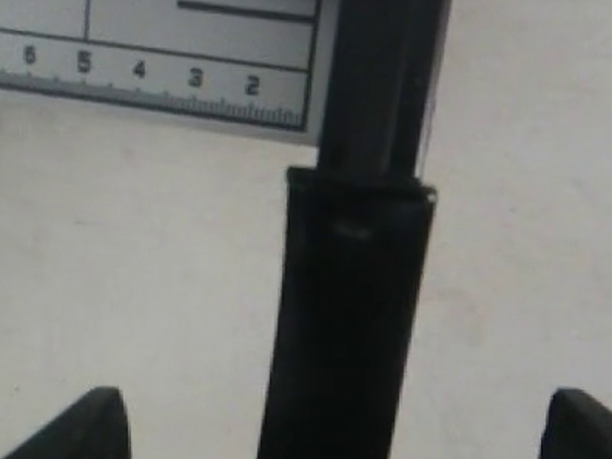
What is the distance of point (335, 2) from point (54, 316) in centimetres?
10.8

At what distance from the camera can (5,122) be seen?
0.181 m

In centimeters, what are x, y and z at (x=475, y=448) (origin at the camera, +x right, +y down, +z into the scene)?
(3.8, 5.0, 17.1)

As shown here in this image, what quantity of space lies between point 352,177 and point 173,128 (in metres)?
0.087

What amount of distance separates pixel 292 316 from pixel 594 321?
90 millimetres

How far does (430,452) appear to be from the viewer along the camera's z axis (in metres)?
0.173

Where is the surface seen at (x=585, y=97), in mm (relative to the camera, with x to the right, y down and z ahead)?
(57, -27, 153)

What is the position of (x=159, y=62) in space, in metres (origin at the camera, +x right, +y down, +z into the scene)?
(-0.025, -0.028, 0.131)

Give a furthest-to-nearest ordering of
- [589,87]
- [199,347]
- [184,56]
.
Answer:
[199,347]
[589,87]
[184,56]

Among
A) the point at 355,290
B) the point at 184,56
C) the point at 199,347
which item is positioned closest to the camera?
the point at 355,290

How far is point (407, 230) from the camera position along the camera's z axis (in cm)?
9.2

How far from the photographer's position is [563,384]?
6.47 inches

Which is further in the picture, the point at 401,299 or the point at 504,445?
the point at 504,445

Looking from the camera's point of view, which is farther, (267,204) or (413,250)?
(267,204)

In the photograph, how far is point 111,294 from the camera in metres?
0.183

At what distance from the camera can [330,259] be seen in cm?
9.3

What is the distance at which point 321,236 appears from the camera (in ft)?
0.306

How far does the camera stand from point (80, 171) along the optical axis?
0.179 metres

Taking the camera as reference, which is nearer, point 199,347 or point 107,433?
point 107,433

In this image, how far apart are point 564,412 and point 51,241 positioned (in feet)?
0.411

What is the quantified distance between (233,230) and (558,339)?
0.076 metres

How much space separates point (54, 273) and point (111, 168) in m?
0.030

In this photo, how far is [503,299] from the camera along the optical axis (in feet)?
0.537
